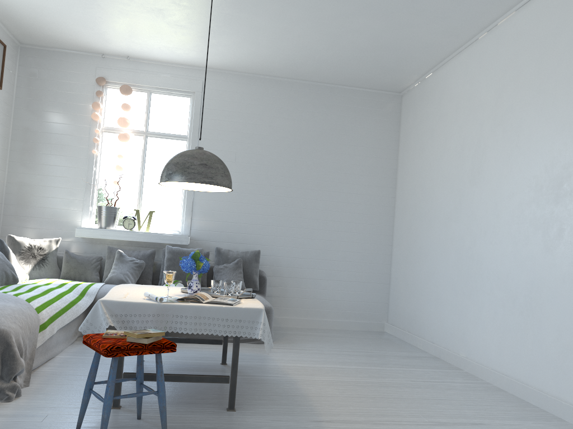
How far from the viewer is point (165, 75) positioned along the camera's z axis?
23.4 ft

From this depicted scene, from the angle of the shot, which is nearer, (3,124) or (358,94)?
(3,124)

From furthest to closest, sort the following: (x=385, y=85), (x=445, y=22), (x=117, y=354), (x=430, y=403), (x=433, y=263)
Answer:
(x=385, y=85) → (x=433, y=263) → (x=445, y=22) → (x=430, y=403) → (x=117, y=354)

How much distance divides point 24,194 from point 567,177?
6467 millimetres

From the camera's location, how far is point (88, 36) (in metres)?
6.37

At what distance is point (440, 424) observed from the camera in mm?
3471

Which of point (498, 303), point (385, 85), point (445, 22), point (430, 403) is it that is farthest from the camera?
point (385, 85)

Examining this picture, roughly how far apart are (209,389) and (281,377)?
2.52ft

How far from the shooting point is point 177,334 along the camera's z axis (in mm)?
5687

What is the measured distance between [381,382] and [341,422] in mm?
1231

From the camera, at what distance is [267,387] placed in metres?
4.05

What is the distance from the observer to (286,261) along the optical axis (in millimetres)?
7334

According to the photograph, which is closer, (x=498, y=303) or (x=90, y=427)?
(x=90, y=427)

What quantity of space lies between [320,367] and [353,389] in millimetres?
727

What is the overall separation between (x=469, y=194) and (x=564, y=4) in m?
2.03

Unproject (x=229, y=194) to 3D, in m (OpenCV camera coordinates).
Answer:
(-0.83, -0.42, 7.23)

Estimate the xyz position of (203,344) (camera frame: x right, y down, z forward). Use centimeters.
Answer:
(-92, 136, 555)

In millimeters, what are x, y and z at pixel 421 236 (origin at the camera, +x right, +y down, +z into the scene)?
(1796, 174, 6594)

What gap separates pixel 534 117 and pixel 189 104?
183 inches

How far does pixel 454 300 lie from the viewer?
5.62 m

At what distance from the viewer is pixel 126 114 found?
7103mm

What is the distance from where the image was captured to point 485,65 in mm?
5370

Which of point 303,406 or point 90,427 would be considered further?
point 303,406
